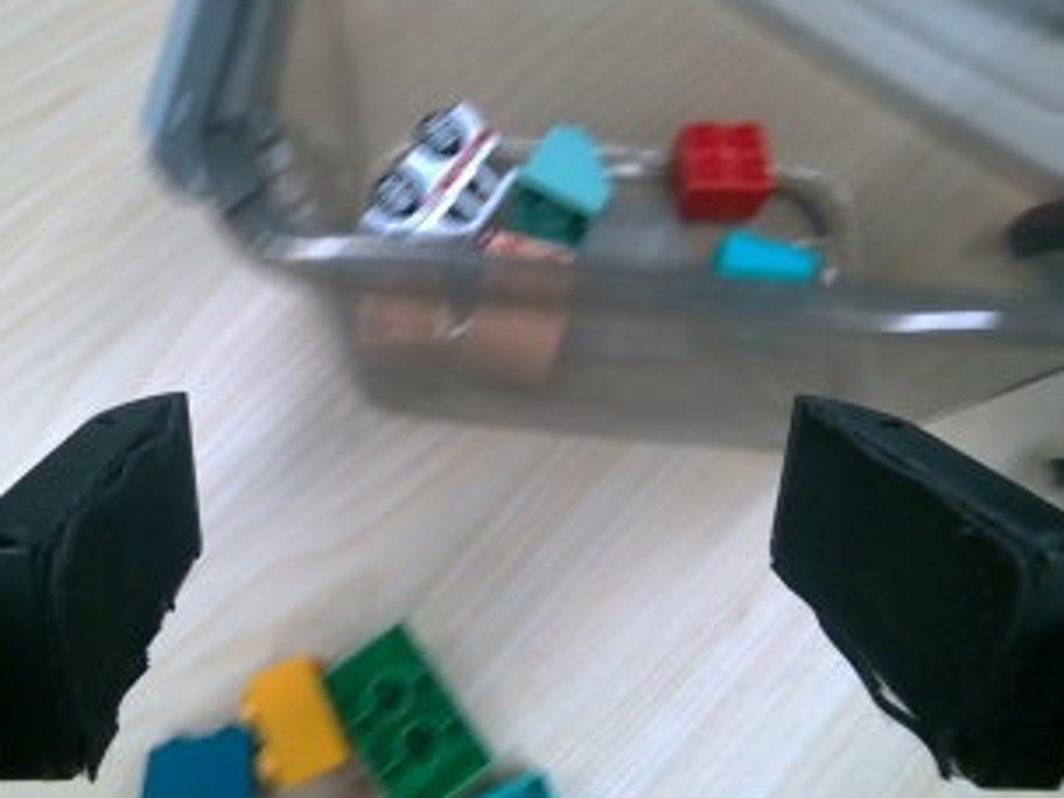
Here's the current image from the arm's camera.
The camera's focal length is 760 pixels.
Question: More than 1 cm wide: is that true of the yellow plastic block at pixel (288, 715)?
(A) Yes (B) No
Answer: (A)

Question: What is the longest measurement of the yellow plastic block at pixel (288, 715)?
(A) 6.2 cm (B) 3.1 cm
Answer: (B)

